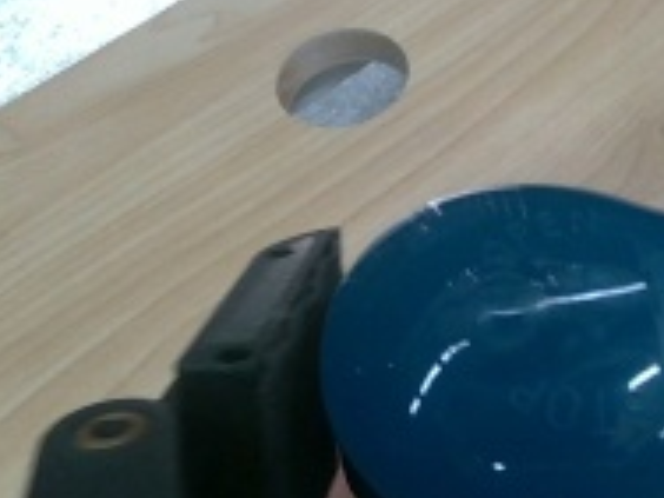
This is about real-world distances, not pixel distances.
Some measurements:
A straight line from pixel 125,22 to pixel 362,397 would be 1.316 m long.
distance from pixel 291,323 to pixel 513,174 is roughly 0.184 m
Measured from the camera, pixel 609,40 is 0.274 m away.
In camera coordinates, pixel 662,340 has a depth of 0.067 m.
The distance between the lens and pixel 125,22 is 1.295 m.
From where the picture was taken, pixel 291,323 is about 0.083 m away.
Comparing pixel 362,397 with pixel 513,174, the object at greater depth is pixel 513,174.
